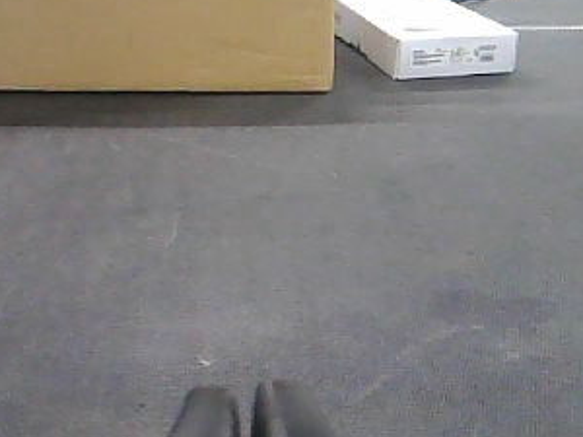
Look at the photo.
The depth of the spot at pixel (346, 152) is 815 mm.
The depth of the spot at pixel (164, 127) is 882 mm.
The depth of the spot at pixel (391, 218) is 675 mm.
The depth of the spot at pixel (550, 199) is 711 mm.
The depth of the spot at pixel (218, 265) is 598 mm.
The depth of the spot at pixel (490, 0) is 1557 mm.
